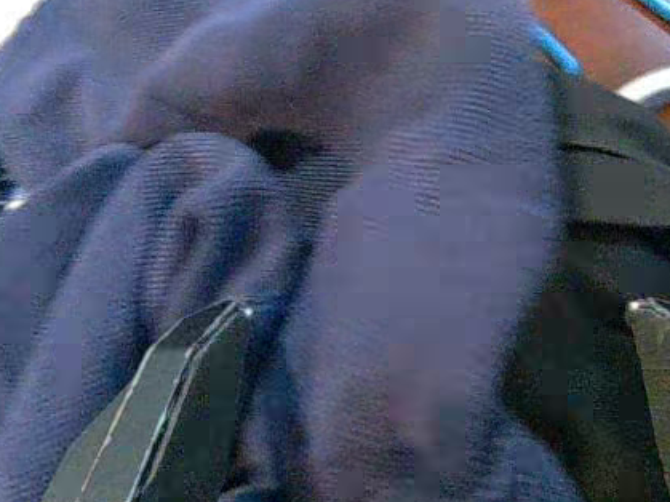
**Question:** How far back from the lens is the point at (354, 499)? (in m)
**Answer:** It's about 0.099 meters away.

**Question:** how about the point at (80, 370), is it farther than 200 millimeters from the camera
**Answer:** No

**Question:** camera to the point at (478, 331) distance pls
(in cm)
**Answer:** It's about 9.0 centimeters away.

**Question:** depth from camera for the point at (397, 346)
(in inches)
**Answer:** 3.8 inches.

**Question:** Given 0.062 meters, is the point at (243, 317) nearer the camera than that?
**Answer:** No

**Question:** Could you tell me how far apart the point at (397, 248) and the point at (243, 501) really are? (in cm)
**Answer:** Best guess: 4.7 centimeters.

